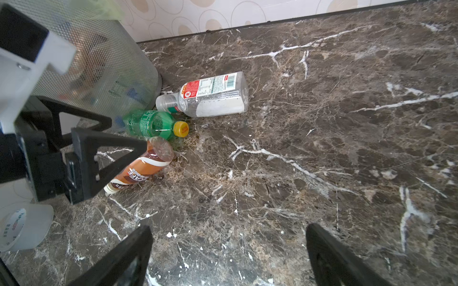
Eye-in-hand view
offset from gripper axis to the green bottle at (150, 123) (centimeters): left 15.9 / down 2.5
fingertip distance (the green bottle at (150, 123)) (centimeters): 28.9
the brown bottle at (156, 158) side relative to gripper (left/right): left
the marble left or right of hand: right
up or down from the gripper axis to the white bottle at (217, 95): up
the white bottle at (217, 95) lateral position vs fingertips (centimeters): left 2.2
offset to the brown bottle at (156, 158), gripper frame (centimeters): left 13.2 / down 6.7 / forward 18.4
